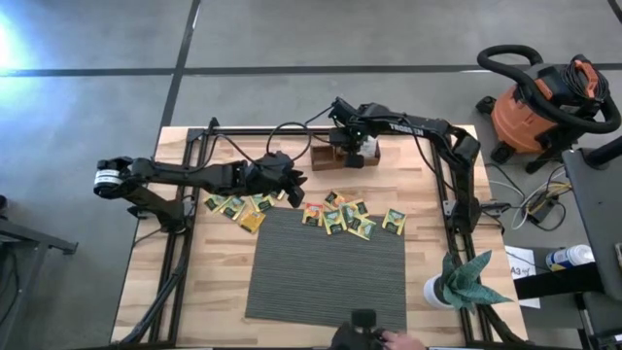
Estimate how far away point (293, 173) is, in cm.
91.0
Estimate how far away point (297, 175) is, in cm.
92.4
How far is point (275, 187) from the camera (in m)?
0.829
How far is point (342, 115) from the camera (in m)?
0.894
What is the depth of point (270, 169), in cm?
73.5
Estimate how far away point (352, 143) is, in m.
0.979
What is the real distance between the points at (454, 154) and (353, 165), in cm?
32.7
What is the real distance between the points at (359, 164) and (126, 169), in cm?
64.0
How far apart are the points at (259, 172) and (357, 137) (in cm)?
35.2
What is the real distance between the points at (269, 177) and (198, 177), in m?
0.165
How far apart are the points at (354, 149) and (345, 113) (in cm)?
14.7
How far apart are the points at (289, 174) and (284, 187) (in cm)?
6.5
